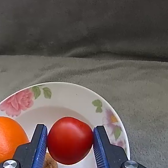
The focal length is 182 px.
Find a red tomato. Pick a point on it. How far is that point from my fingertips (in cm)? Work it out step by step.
Where the fingertips would meet: pixel (69, 134), depth ≈ 12.9 cm
Red tomato: pixel (70, 144), depth ≈ 11.0 cm
Forward = object depth − fingertip depth = 11.0 − 12.9 = -1.9 cm
Right of the fingertips ≈ 0.0 cm
Down from the fingertips ≈ 0.2 cm
Distance = √(forward² + right² + down²) = √((-1.9)² + 0.0² + 0.2²) = 1.9 cm
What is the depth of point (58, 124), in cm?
11.7
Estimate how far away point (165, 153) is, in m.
0.15
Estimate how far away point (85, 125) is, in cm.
11.8
